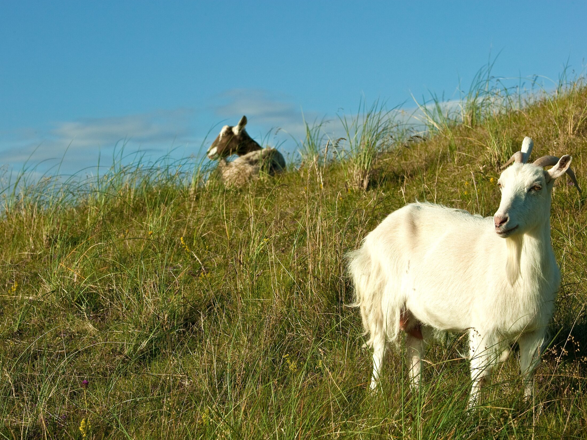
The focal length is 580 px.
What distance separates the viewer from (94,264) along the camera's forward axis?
630 centimetres

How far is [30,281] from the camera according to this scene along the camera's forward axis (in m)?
6.68

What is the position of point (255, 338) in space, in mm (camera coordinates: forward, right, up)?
(4427, -291, -908)

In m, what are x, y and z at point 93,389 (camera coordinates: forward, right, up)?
(4.46, -1.54, -1.31)

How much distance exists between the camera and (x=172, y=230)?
7.02 meters

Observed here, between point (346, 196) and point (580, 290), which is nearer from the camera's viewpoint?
point (580, 290)

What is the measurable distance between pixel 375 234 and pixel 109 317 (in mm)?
2724

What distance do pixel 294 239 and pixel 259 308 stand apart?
154 cm

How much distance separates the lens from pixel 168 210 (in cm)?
706

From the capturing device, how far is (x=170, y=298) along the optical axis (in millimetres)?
5224

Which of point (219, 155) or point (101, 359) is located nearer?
point (101, 359)

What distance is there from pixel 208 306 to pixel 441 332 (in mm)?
2104

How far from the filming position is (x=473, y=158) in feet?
25.4

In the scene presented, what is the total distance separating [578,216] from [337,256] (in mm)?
2730

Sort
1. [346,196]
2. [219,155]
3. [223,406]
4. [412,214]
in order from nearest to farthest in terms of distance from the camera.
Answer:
1. [223,406]
2. [412,214]
3. [346,196]
4. [219,155]

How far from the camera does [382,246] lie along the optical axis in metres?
4.33

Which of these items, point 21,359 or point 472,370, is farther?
point 21,359

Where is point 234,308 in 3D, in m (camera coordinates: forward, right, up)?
(4.95, -0.51, -0.76)

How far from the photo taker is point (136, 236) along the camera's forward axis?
7.31m

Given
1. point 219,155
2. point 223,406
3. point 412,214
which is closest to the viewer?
point 223,406

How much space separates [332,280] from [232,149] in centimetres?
562

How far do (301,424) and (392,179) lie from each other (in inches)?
206

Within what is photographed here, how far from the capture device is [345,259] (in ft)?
17.2
